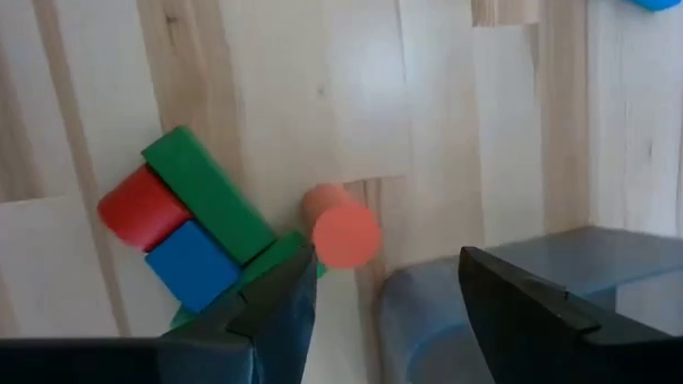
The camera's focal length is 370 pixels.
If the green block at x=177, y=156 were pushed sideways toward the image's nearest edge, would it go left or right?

Left

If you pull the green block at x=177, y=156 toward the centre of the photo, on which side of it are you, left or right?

Right

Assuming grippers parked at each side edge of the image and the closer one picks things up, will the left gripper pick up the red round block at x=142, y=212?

Yes

